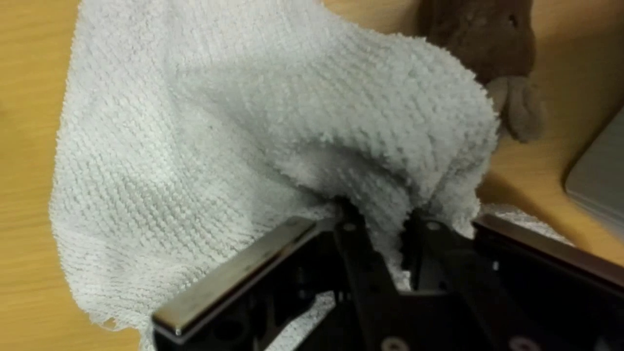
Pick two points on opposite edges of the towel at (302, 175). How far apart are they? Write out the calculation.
Physical size ≈ 19.6 cm
Opposite edges: (54, 175), (482, 175)
Size in the image = 482 - 54 = 428 px
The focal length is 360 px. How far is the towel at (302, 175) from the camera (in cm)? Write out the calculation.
Depth = focal length × physical size / size in the image = 360 × 19.6 / 428 = 16.5 cm
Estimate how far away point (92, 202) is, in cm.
16.7
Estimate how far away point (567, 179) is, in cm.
20.1
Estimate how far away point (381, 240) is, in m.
0.140
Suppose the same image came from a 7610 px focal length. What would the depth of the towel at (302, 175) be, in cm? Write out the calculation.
Depth = focal length × physical size / size in the image = 7610 × 19.6 / 428 = 348.5 cm
